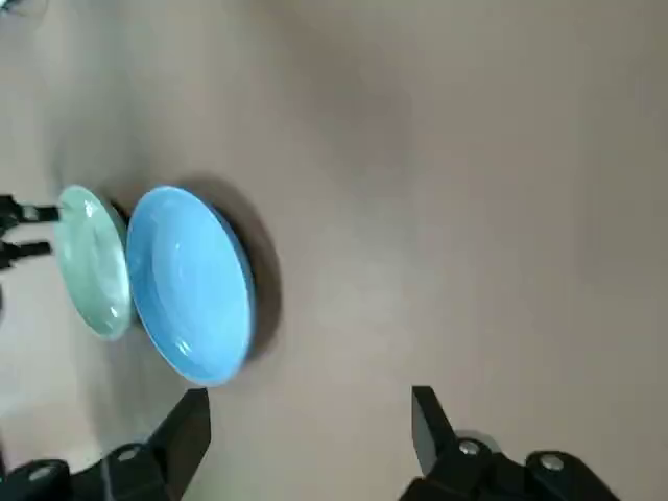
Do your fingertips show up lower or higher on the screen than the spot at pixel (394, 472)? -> Higher.
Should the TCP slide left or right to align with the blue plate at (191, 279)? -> Left.
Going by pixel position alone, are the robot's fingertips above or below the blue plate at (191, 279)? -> Below.
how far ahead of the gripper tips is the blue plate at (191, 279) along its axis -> Approx. 252 millimeters.
